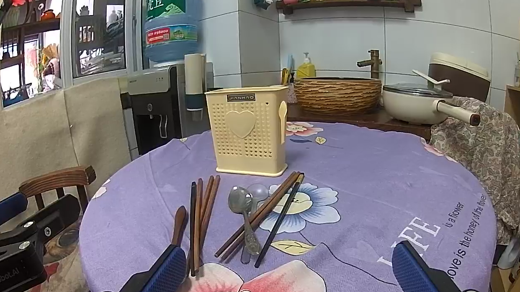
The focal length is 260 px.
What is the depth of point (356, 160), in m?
0.513
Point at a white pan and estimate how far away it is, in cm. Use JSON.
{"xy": [414, 103], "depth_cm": 78.5}
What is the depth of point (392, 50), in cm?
113.8
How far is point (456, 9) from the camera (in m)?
0.905
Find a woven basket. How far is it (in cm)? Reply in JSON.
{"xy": [328, 96], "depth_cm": 94.1}
